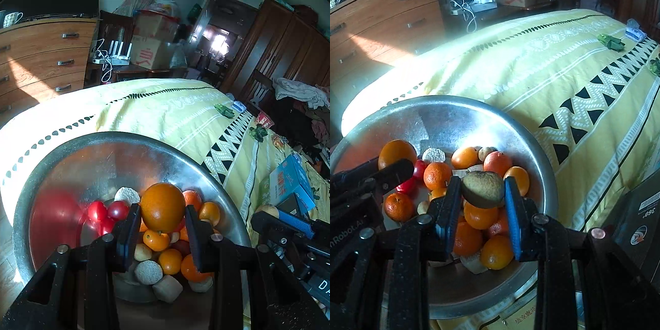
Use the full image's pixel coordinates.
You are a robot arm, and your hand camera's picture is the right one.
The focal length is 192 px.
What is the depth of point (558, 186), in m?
0.243
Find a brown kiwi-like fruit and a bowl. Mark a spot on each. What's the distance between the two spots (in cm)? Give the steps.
Brown kiwi-like fruit: at (483, 189), depth ≈ 11.1 cm
Bowl: at (514, 132), depth ≈ 25.4 cm
Gap in the image plane ≈ 5.8 cm
Depth gap = 25.4 − 11.1 = 14.3 cm
Distance = √(gap in the image plane² + depth gap²) = √(5.8² + 14.3²) = 15.4 cm
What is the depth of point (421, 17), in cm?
90.0
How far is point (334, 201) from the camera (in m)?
0.089
